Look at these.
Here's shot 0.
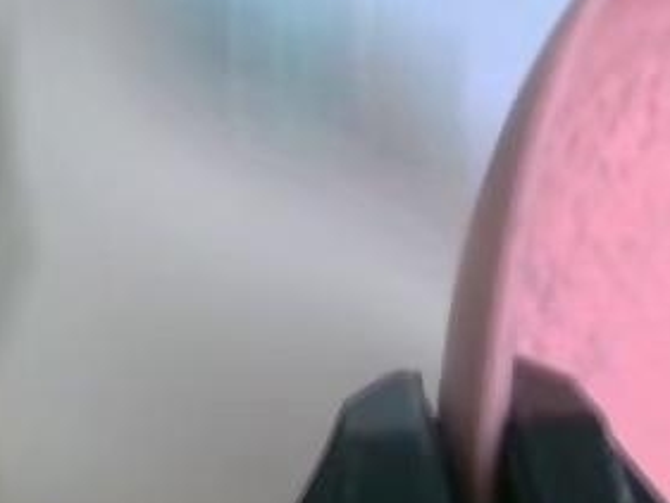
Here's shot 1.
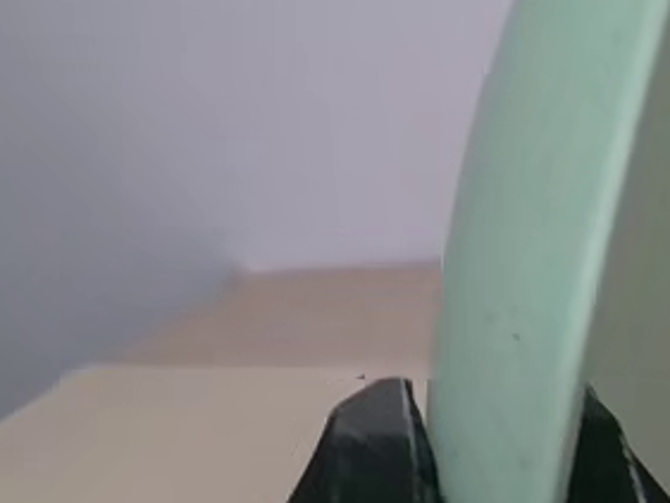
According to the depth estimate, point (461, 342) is 6.9 centimeters from the camera.
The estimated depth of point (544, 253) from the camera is 6.3 centimeters.
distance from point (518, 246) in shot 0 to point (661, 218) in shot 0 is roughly 6.3 centimeters
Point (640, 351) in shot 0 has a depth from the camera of 12.9 centimeters.
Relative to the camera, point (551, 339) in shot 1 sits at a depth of 6.1 centimeters.
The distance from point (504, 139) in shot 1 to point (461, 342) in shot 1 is 1.5 centimeters.
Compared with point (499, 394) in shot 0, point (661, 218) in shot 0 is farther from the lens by 6.2 centimeters.
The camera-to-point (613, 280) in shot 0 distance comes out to 13.0 centimeters.
